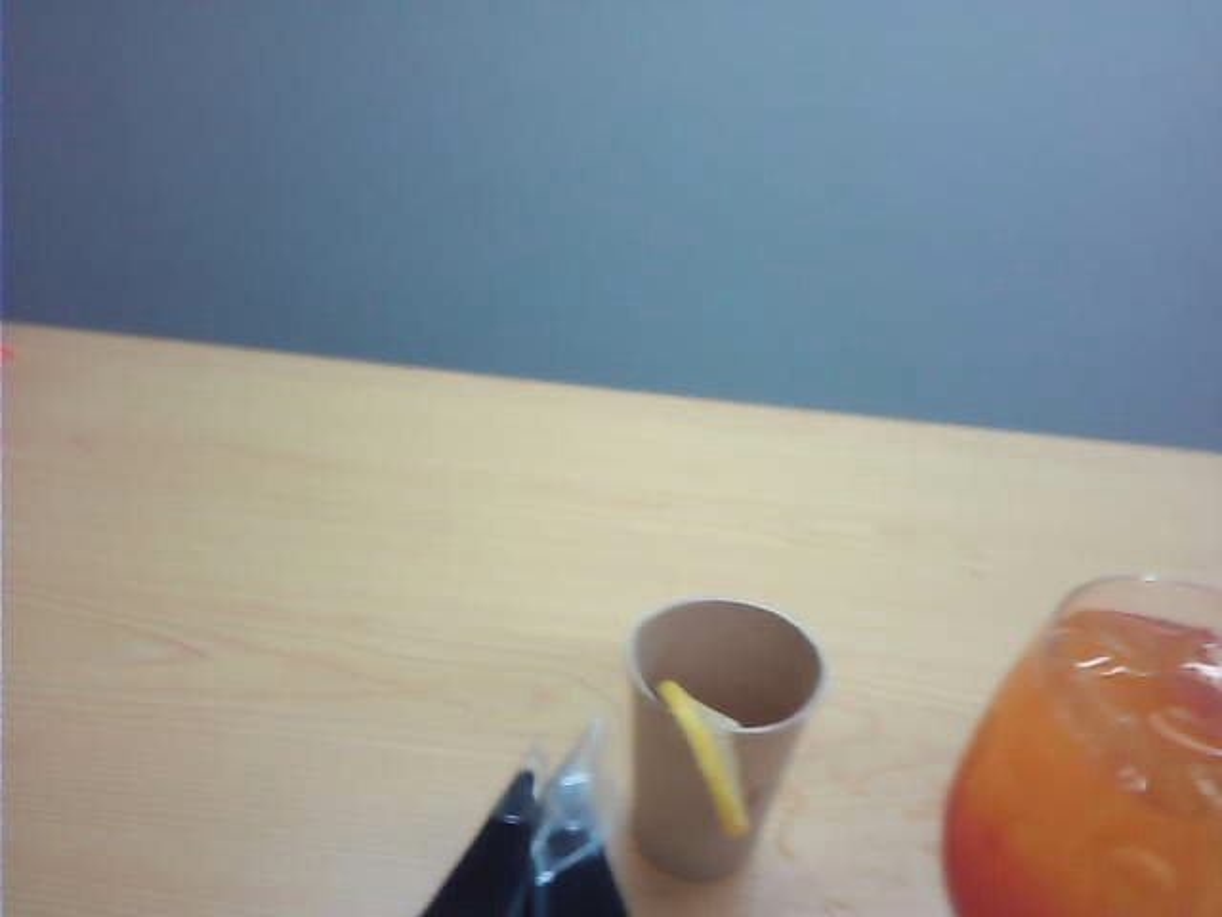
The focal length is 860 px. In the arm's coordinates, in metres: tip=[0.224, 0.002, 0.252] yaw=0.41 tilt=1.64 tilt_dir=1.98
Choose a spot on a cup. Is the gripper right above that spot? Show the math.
Cup: at (739, 658)
Where the gripper would land: below the picture
Error right in the picture ≈ 0.063 m
Error up in the picture ≈ 0.223 m
Picture right, in the arm's axes = (cos(yaw), sin(yaw)) = (cos(0.41), sin(0.41)) = (0.917, 0.399)
Picture up, in the arm's axes = (-sin(yaw), cos(yaw)) = (-0.399, 0.917)
Move = error right × picture right + error up × picture up = 0.063 × (0.917, 0.399) + 0.223 × (-0.399, 0.917) = (-0.031, 0.230) m
Target = tip + move = (0.224, 0.002) + (-0.031, 0.230) = (0.193, 0.232) m
Distance to move = √((-0.031)² + 0.230²) = 0.232 m
Lined up (within 0.02 m)? 0.232 ≥ 0.02, so no
